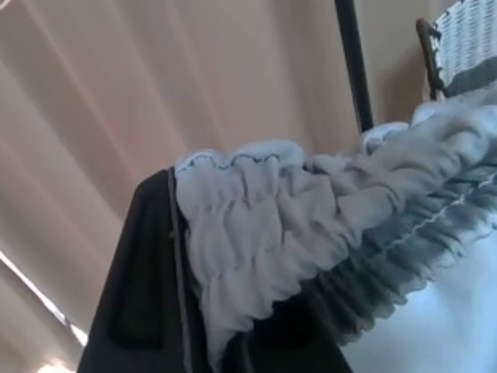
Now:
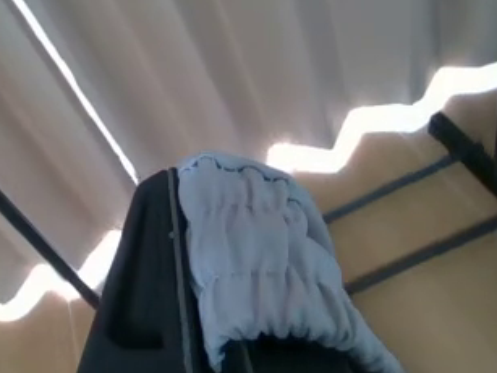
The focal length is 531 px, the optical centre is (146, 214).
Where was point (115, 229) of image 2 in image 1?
[47, 364]
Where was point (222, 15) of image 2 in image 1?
[120, 159]
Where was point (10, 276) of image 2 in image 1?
out of view
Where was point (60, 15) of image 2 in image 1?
out of view
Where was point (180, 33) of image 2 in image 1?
[82, 181]
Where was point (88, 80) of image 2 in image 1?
out of view
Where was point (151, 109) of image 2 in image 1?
[64, 248]
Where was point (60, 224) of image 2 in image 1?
out of view
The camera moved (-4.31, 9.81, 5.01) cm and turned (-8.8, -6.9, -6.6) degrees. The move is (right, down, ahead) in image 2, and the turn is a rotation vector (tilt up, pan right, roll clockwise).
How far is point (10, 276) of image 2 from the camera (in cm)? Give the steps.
In image 1: out of view, so can't triangulate
Depth by eye ≈ 128.0 cm
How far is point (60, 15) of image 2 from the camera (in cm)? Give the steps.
In image 1: out of view, so can't triangulate
Depth by eye ≈ 87.2 cm
